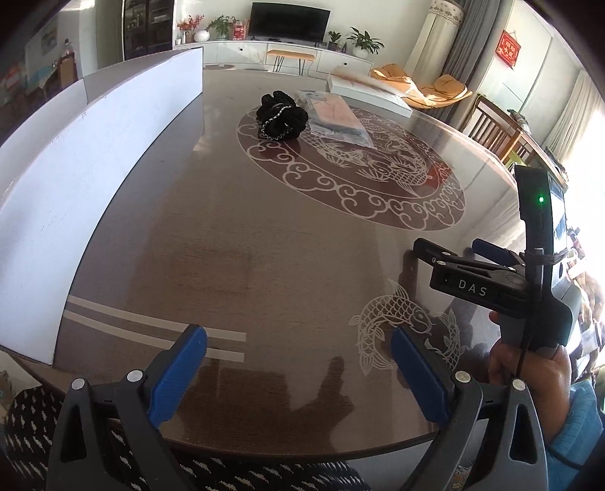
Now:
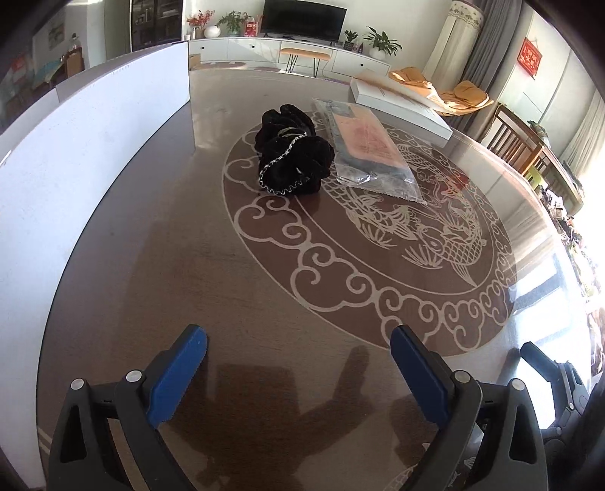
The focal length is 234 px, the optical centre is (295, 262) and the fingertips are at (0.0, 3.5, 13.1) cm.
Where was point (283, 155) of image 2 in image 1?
[276, 116]
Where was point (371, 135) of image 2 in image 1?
[337, 111]
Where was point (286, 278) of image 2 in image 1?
[280, 175]
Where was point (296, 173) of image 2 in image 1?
[284, 126]
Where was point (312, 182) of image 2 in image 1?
[294, 131]
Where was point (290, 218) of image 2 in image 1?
[281, 151]
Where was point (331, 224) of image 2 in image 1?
[307, 154]
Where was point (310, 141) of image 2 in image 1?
[293, 109]
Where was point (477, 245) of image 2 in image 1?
[422, 177]
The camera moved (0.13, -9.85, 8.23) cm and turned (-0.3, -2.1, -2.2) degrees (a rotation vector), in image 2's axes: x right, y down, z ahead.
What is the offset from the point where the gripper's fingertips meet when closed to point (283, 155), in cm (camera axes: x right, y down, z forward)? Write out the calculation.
Match in image 1: (276, 116)
Lens distortion: too large to triangulate
Estimated depth ≈ 15.5 cm
Right of the camera ≈ -0.9 cm
Down from the camera ≈ -7.6 cm
Offset = (right, down, depth) - fingertips = (-0.9, -7.6, 15.5) - (0.0, 3.5, 13.1) = (-0.9, -11.1, 2.4) cm
Between the fingers? no
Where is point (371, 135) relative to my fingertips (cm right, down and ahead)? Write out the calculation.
Match in image 1: (337, 111)
Lens distortion: too large to triangulate
Estimated depth ≈ 23.5 cm
Right of the camera ≈ 8.8 cm
Down from the camera ≈ -14.9 cm
Offset = (right, down, depth) - fingertips = (8.8, -14.9, 23.5) - (0.0, 3.5, 13.1) = (8.8, -18.4, 10.4) cm
Between the fingers? no
